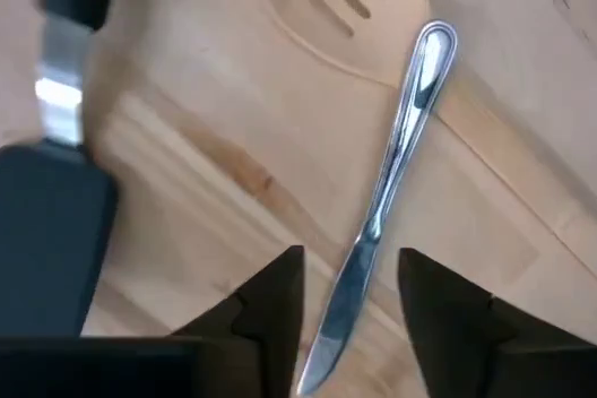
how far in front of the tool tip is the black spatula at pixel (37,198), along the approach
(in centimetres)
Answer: Looks like 9.4 centimetres.
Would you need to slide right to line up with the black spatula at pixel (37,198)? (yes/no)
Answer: No
